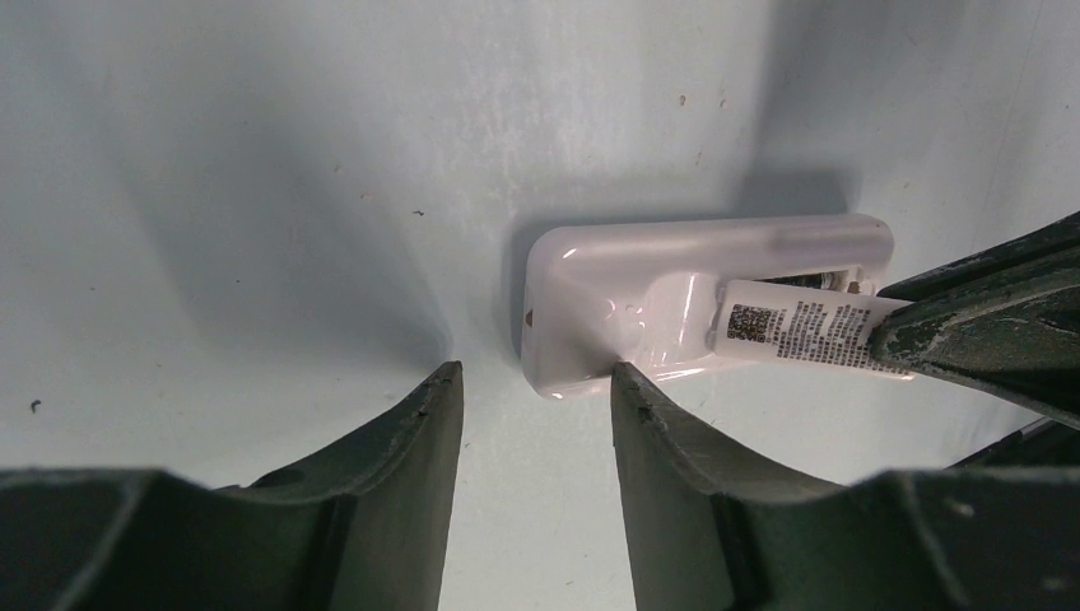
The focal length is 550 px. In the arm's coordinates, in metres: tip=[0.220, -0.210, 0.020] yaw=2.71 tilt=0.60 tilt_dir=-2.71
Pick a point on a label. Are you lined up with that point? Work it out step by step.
Label: at (796, 325)
Going straight down, the gripper lands at: (538, 376)
Error right in the image ~ 0.070 m
Error up in the image ~ 0.010 m
Image right, in the arm's axes = (cos(yaw), sin(yaw)) = (cos(2.71), sin(2.71)) = (-0.908, 0.418)
Image up, in the arm's axes = (-sin(yaw), cos(yaw)) = (-0.418, -0.908)
Move = error right * image right + error up * image up = 0.070 * (-0.908, 0.418) + 0.010 * (-0.418, -0.908) = (-0.068, 0.020) m
Goal = tip + move = (0.220, -0.210) + (-0.068, 0.020) = (0.152, -0.190) m
Length of the move = sqrt((-0.068)**2 + 0.020**2) = 0.071 m
Lined up (within 0.02 m)? 0.071 >= 0.02, so no
